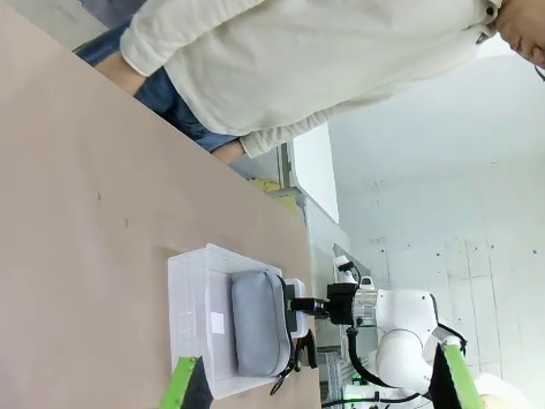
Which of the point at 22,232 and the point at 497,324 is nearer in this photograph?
the point at 22,232

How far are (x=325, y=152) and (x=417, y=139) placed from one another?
1597 mm

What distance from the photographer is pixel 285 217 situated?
3.657ft

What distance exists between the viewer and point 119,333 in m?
0.47

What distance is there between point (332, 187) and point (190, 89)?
1106 mm

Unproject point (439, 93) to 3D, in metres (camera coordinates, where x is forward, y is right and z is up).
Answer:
(2.549, 1.093, 0.746)

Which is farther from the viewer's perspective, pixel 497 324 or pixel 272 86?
pixel 497 324

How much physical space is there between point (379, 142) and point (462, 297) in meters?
1.45

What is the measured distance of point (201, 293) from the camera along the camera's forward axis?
1.810 ft

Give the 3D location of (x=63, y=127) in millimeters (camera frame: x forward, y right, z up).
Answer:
(446, -245, 94)

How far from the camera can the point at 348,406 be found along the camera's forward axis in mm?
1950

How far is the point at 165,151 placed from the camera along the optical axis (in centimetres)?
64.1

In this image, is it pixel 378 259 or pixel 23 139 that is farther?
pixel 378 259

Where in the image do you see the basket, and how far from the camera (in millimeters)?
[194, 298], 558 millimeters

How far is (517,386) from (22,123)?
3608 mm

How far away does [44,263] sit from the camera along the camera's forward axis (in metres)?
0.39

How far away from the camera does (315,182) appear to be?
152.7 centimetres

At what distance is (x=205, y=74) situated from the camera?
2.309 ft
